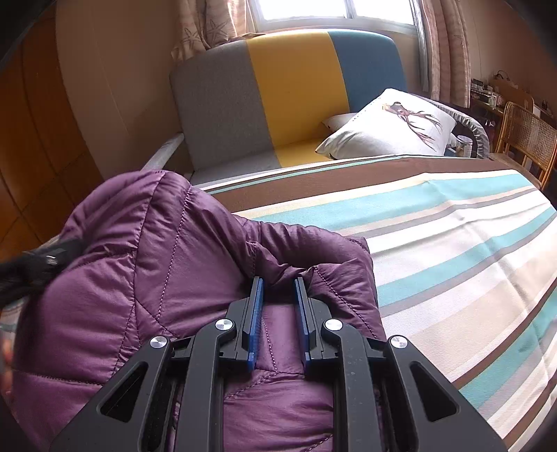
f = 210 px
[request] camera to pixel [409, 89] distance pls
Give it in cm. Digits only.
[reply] 96.9
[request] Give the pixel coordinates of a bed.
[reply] [453, 242]
